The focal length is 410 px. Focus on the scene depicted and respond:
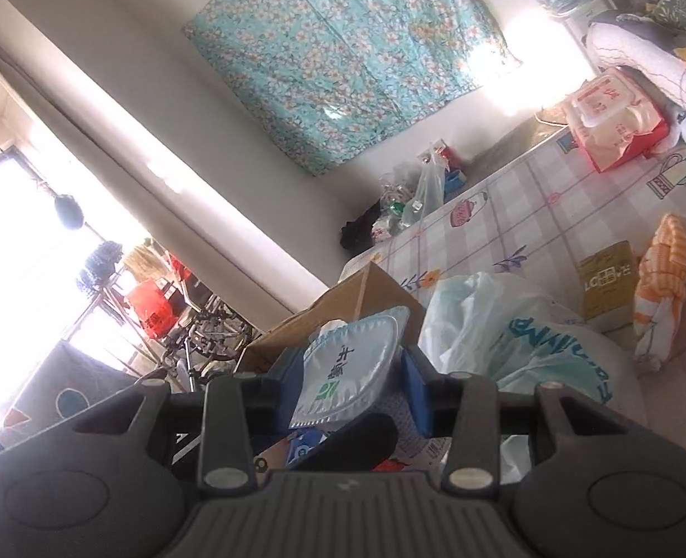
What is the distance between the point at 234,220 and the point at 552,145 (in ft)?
4.987

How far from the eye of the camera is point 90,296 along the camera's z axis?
256.1 cm

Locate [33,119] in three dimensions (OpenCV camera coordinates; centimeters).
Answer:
(-159.0, -79.4, 157.5)

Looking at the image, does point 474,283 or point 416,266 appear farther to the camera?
point 416,266

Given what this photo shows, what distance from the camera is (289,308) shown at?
6.992 feet

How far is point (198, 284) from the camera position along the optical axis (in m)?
2.212

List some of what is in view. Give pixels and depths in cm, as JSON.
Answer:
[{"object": "yellow carton", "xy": [606, 280], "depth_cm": 30.7}, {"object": "cup", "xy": [343, 364], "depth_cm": 13.4}, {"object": "orange striped cloth", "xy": [667, 277], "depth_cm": 24.0}, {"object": "soft plastic bag", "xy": [509, 337], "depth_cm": 28.3}]

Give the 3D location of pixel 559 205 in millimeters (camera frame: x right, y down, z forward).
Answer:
(271, -91, 467)

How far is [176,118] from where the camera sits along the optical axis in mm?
1763

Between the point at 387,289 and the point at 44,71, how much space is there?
6.998 ft

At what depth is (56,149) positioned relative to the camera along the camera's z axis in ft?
5.594

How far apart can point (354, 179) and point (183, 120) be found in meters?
0.964

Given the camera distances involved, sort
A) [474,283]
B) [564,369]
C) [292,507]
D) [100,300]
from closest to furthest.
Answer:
[292,507] → [564,369] → [474,283] → [100,300]

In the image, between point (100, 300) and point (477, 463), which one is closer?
point (477, 463)

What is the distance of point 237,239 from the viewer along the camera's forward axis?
1.914m

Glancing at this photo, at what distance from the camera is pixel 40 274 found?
2.446 metres

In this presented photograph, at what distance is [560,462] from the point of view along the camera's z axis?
0.059 metres

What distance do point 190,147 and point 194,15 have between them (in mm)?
796
